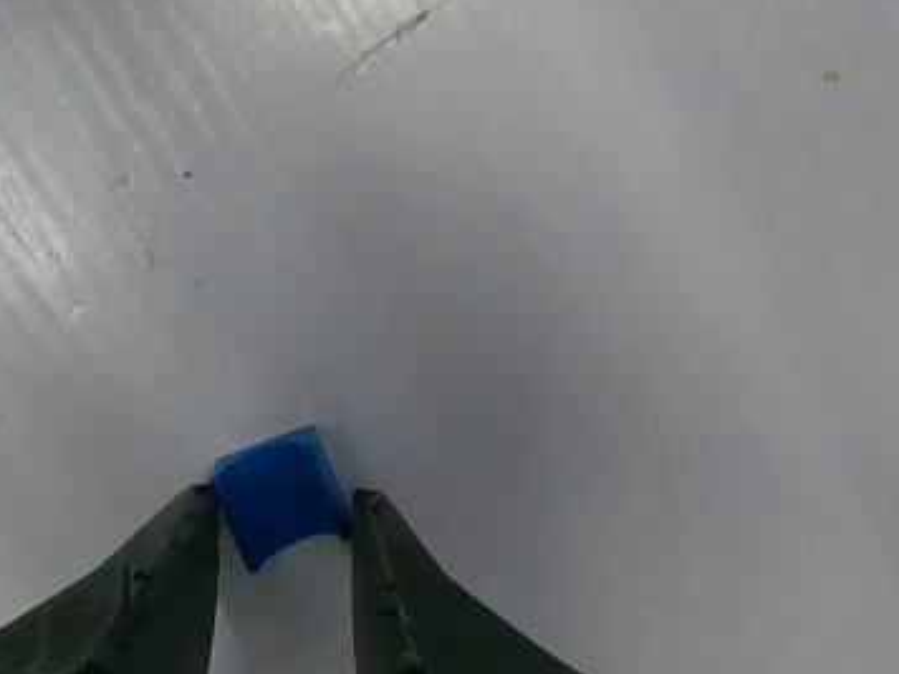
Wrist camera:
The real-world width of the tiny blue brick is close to 17 mm.
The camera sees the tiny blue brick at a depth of 143 mm.
